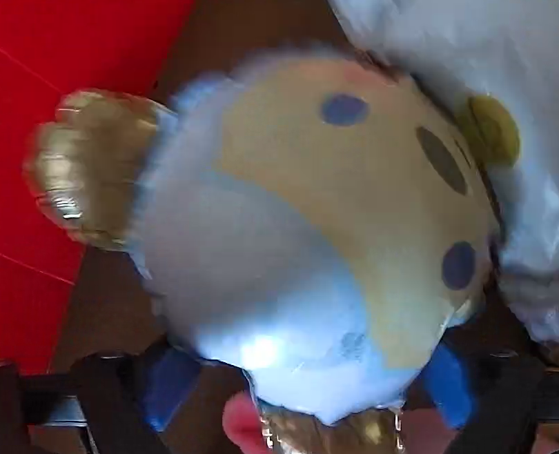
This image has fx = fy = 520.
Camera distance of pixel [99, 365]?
About 9.4 cm
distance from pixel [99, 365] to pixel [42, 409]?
About 1.5 cm
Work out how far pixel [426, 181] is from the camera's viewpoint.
About 9.3 cm
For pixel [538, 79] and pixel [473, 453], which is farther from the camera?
Pixel [538, 79]
